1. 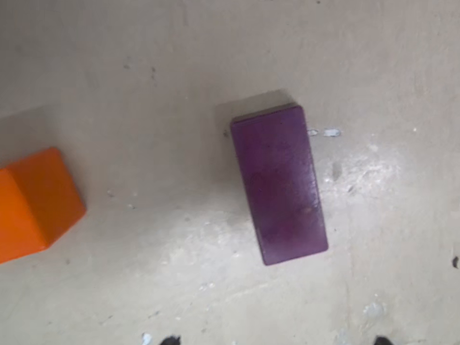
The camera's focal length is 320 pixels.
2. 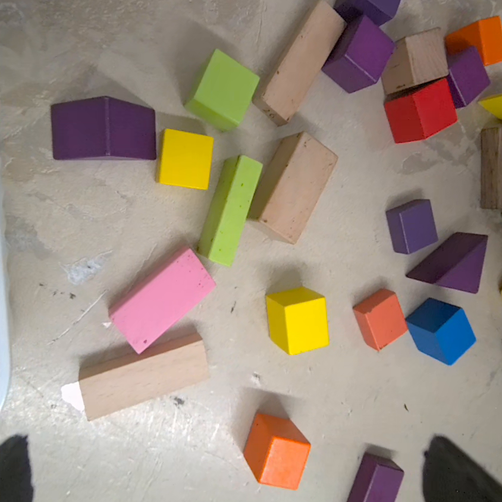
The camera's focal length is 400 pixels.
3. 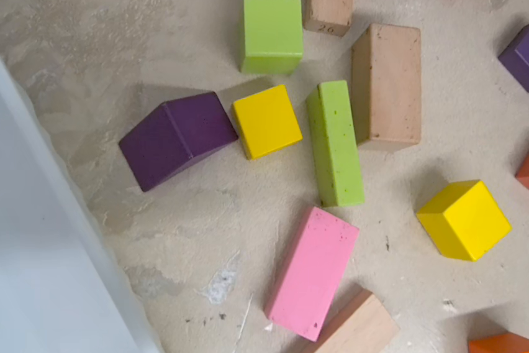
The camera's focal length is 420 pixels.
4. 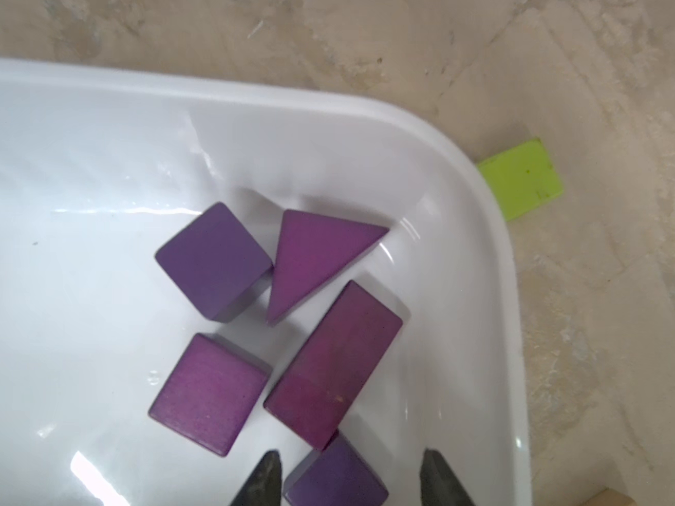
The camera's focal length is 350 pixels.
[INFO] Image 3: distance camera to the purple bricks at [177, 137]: 19.6 centimeters
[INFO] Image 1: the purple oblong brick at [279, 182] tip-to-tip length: 5.9 centimeters
